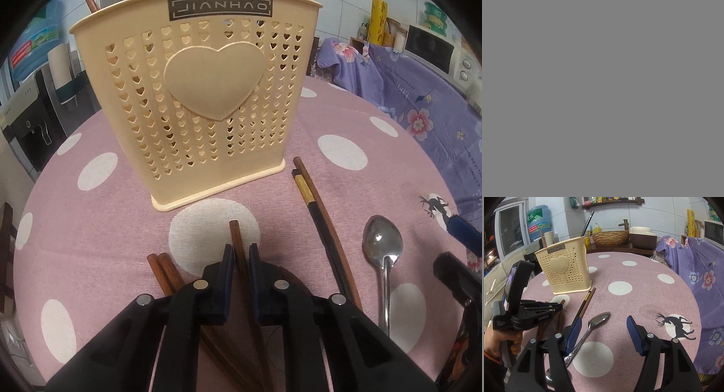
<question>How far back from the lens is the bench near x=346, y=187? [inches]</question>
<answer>6.6</answer>
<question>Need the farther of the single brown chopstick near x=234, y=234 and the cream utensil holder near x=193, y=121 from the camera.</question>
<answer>single brown chopstick</answer>
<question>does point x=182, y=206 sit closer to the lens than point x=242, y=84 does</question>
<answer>No</answer>
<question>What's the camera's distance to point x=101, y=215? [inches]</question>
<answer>5.8</answer>
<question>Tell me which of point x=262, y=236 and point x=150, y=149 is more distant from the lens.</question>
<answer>point x=262, y=236</answer>
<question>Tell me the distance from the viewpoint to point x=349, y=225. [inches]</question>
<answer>5.6</answer>
